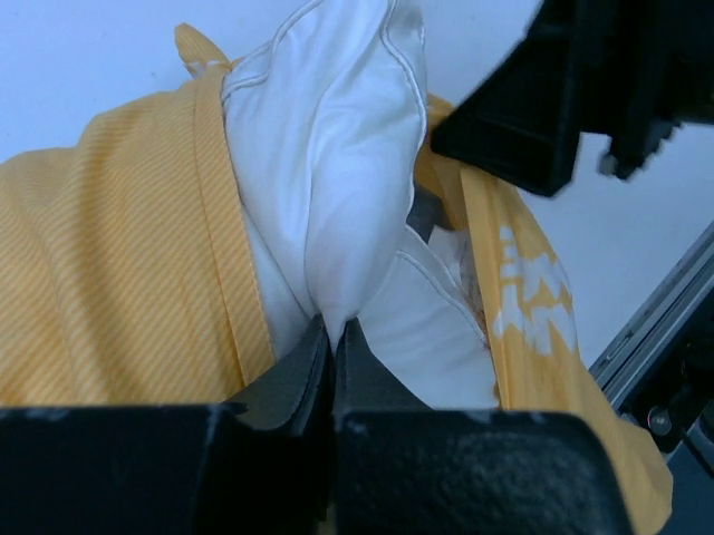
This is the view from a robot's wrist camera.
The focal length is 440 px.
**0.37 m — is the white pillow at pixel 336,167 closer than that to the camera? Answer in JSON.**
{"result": true}

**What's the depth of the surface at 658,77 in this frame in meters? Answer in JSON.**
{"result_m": 0.16}

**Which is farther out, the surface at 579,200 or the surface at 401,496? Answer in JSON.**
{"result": "surface at 579,200"}

